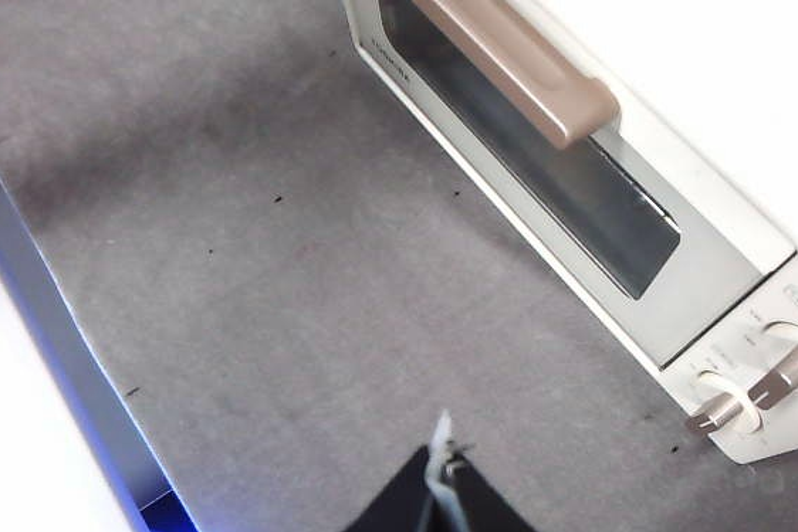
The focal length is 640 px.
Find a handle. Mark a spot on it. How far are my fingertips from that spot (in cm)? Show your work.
Where the fingertips would meet: pixel (439, 461), depth: about 13.4 cm
Handle: pixel (565, 102), depth: about 22.4 cm
Ahead = object depth - fingertip depth = 22.4 - 13.4 = 9.0 cm
Right of the fingertips: about 4.4 cm
Down from the fingertips: about -10.8 cm
Total distance = sqrt(ahead^2 + right^2 + down^2) = sqrt(9.0^2 + 4.4^2 + (-10.8)^2) = 14.7 cm
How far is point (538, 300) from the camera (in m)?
0.412
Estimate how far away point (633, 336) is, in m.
0.363
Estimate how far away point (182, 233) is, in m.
0.431
